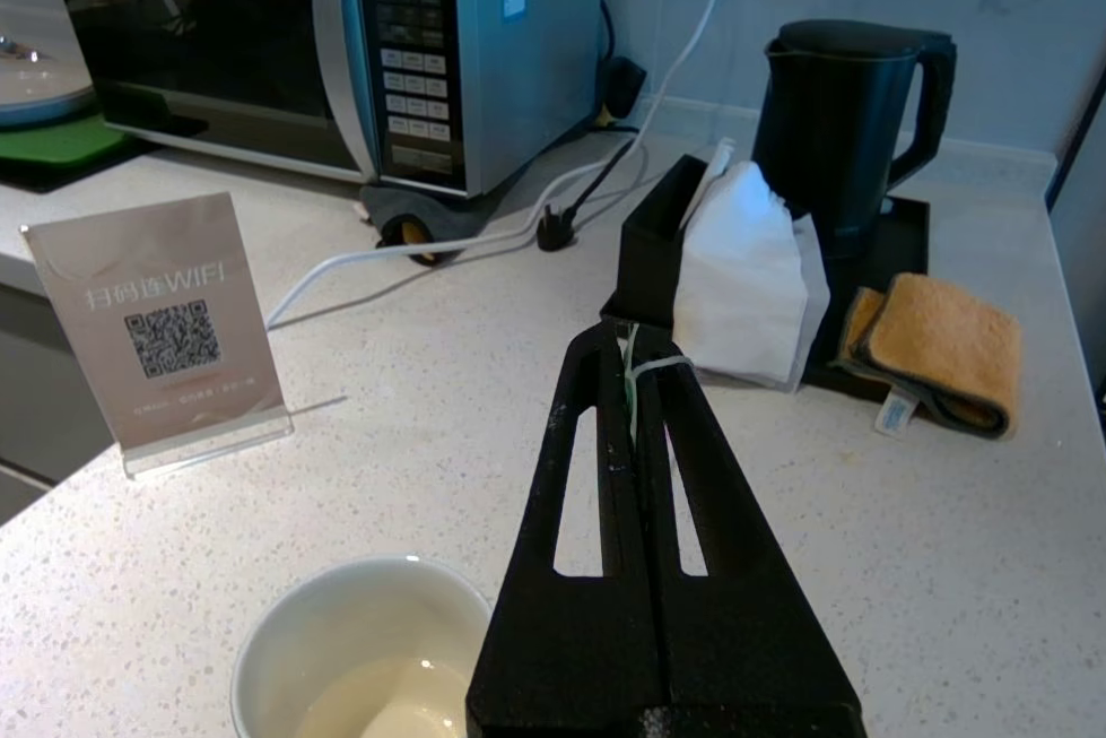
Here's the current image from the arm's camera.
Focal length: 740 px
In image pixels, stepping by dx = x of the kettle minus x of the QR sign moves you which way, right or left?
Options: right | left
Answer: right
To guard the QR sign against a sideways collision with the kettle, on which side of the QR sign should a bumper go, right or left?
Options: right | left
Answer: right
Claim one says the QR sign is the smaller object; claim two says the kettle is the smaller object. Which is right, claim one or claim two?
Options: claim two | claim one
Answer: claim one
If an opening were sized for the kettle but the QR sign needed to pass through, would it be too narrow or too wide?
Options: too narrow | too wide
Answer: too wide
If each object's y is its pixel distance from the top edge of the image, which is farther from zero, the kettle or the QR sign?
Options: the kettle | the QR sign
Answer: the QR sign
If the image centre were the origin and the x-axis pointed left, would the microwave at (359, 76)'s x value be negative or positive?
Options: negative | positive
Answer: positive
